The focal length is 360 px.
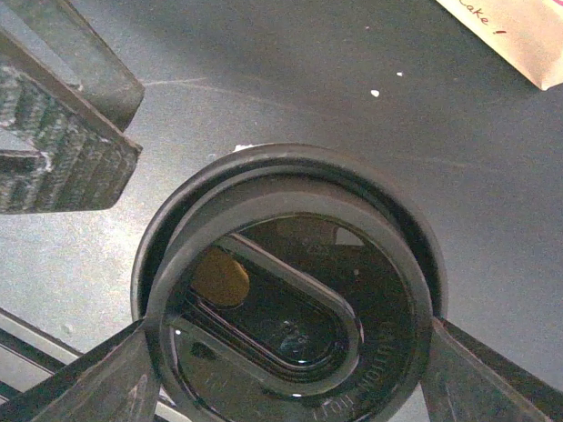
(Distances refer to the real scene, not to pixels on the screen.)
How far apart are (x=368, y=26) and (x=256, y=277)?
174 mm

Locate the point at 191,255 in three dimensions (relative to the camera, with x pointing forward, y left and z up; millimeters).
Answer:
(80, 20, -10)

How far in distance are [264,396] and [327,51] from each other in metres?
0.178

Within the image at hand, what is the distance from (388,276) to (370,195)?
21 mm

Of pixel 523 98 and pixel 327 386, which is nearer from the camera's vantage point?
pixel 327 386

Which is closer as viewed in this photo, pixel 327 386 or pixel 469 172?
pixel 327 386

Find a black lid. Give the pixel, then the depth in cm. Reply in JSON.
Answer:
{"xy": [293, 294], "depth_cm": 8.6}

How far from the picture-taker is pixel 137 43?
0.198m

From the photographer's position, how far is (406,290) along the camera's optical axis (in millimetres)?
84

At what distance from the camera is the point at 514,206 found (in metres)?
0.210

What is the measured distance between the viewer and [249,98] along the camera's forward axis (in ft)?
0.663

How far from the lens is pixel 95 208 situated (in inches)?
2.89

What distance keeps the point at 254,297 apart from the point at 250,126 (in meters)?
0.136

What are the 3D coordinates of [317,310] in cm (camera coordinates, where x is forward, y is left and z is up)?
(8.7, -0.9, -2.4)

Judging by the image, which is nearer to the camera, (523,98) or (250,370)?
(250,370)

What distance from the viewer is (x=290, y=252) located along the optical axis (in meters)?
0.084

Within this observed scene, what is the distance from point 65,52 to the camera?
0.084 meters

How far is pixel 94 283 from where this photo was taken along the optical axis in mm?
211
